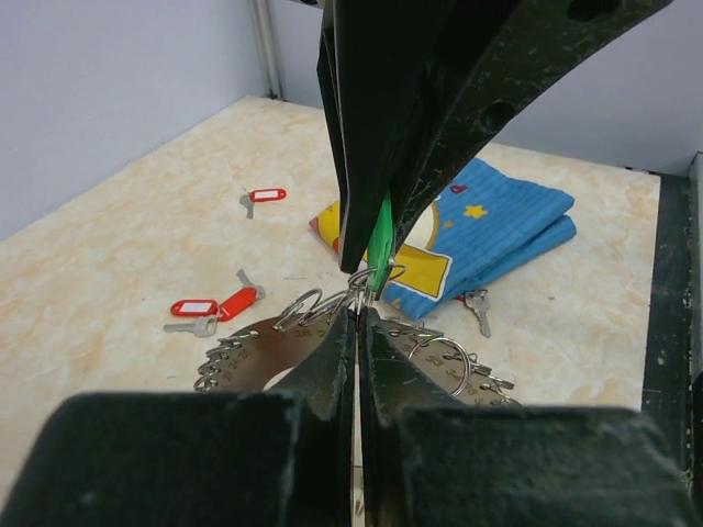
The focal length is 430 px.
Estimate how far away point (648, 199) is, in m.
0.526
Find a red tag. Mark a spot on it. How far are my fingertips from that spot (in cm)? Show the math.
Where the fingertips would meet: at (359, 319), depth ≈ 14.9 cm
Red tag: at (183, 307), depth ≈ 43.0 cm
Forward = object depth - fingertip depth = 43.0 - 14.9 = 28.1 cm
Right of the fingertips ≈ -17.5 cm
Down from the fingertips ≈ 2.5 cm
Distance = √(forward² + right² + down²) = √(28.1² + (-17.5)² + 2.5²) = 33.2 cm
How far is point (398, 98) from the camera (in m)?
0.094
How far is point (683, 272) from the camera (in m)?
0.457
